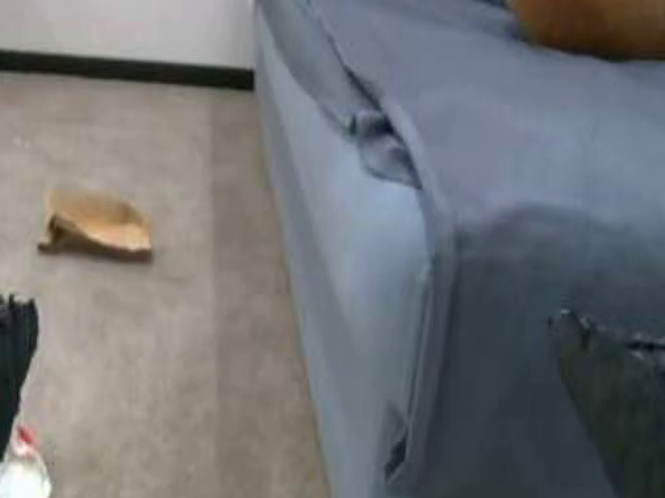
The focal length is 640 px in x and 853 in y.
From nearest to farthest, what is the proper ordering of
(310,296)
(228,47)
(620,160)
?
(620,160)
(310,296)
(228,47)

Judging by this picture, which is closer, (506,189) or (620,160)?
(506,189)

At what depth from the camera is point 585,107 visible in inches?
24.72

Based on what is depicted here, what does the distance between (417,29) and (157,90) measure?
1.121 meters

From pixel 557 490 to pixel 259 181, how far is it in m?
0.969

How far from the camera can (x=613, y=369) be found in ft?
0.365

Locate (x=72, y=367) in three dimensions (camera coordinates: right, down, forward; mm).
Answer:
(-330, 112, 774)

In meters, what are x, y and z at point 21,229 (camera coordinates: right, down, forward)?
(-0.527, -0.027, 1.034)

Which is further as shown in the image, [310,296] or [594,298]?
[310,296]

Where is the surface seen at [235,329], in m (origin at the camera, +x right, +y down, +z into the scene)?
(-0.139, 0.086, 0.899)

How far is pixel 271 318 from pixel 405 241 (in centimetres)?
53.6

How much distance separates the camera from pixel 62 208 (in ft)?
3.181

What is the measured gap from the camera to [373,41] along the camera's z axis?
0.762 meters

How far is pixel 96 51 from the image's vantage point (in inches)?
70.61

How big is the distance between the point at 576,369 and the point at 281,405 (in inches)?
26.81

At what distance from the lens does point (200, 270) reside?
1.022 m

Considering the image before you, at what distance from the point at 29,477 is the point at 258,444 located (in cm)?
25.0

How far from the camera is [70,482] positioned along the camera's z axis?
0.622 metres

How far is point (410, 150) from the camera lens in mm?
471

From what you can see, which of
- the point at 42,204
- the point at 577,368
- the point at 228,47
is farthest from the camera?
the point at 228,47

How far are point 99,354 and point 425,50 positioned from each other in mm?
487

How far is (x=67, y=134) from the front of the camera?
1.425 m

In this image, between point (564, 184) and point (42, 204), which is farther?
point (42, 204)
